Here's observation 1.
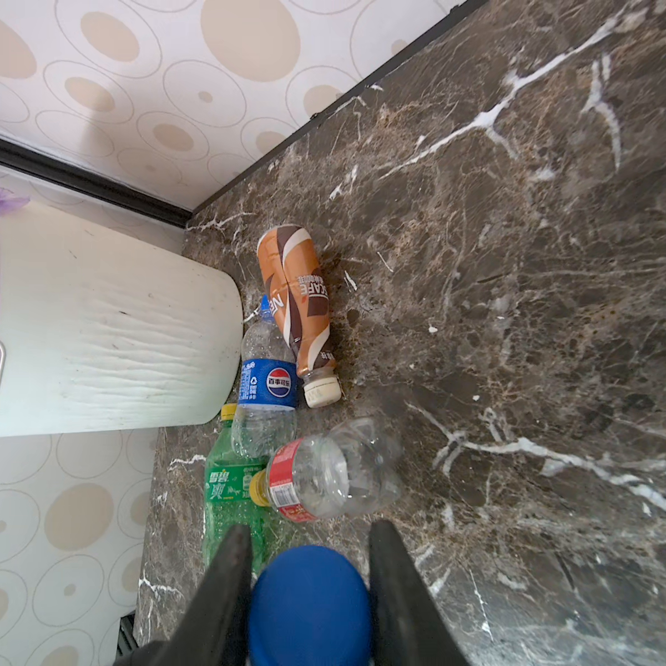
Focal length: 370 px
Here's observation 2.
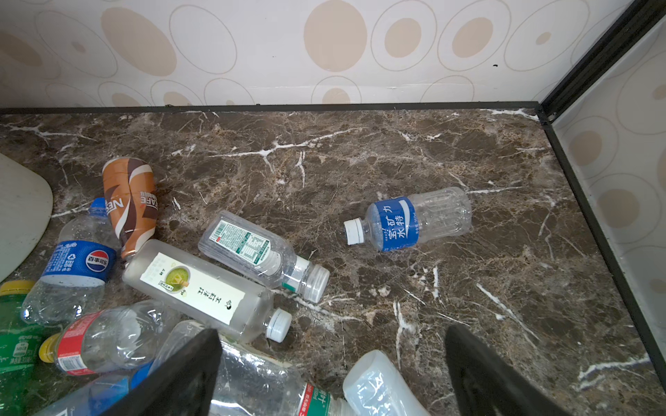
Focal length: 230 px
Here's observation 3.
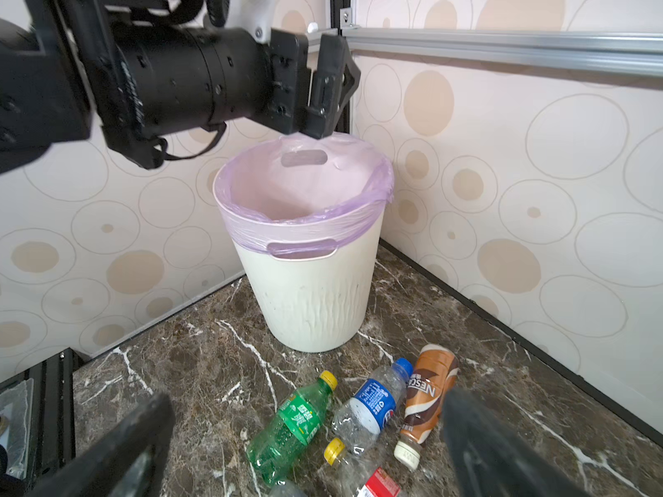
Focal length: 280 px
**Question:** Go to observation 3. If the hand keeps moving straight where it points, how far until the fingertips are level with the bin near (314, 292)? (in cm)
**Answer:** 26.9 centimeters.

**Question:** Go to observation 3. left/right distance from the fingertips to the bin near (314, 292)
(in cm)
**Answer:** Right 1.4 centimeters.

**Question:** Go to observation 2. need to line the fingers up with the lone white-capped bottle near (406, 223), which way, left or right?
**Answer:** Right.

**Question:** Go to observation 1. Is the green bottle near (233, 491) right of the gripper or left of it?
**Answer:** Left.

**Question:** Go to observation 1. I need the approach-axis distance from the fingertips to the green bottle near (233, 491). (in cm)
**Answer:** 20.5 centimeters.

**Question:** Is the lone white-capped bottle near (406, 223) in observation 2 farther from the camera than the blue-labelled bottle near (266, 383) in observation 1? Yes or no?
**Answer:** No.

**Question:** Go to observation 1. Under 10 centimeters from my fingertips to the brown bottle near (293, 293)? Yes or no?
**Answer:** No.

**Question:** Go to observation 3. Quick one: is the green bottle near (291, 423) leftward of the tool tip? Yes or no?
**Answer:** Yes.

